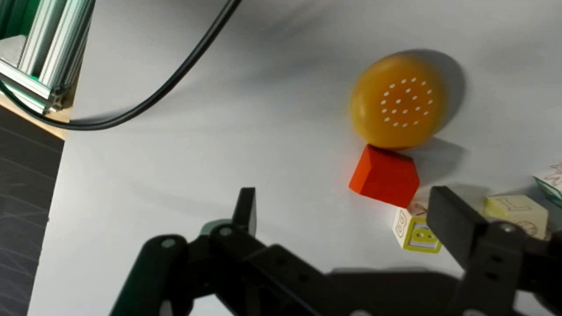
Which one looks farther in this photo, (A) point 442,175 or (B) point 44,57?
(B) point 44,57

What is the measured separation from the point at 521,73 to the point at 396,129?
101 mm

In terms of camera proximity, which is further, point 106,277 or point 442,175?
point 106,277

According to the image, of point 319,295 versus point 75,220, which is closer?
point 319,295

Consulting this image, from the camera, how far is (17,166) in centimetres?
137.1

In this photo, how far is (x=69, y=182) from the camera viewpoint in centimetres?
29.0

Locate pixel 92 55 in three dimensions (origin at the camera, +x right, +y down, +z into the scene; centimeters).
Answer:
(-14.7, -8.1, 24.9)

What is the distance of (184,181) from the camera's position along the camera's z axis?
284 millimetres

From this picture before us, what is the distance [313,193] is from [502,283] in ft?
0.663

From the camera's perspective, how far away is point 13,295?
5.257 ft

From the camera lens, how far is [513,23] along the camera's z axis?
22.7cm

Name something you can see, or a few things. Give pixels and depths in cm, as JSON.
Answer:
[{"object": "pale table", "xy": [175, 175], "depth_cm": 28.3}]

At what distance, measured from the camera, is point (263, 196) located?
0.286 m

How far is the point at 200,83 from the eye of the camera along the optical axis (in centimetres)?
25.3

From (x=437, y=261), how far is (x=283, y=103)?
205 millimetres

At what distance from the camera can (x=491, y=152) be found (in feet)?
0.856

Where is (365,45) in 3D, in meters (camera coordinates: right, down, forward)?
(0.061, -0.084, 0.237)

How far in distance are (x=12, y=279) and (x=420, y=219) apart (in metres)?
2.010
